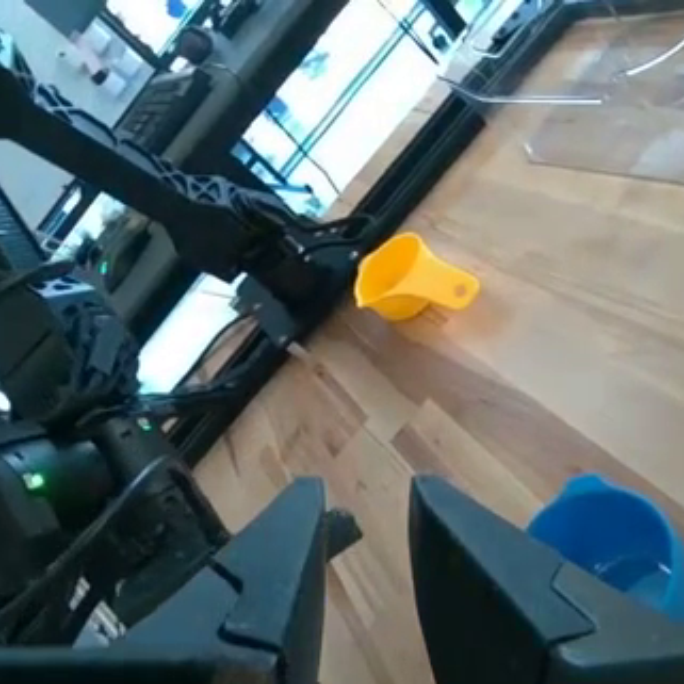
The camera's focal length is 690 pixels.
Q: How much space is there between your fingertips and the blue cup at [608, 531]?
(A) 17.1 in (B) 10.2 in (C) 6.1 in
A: (B) 10.2 in
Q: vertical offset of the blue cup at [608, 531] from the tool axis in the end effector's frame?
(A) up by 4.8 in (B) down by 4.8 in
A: (B) down by 4.8 in
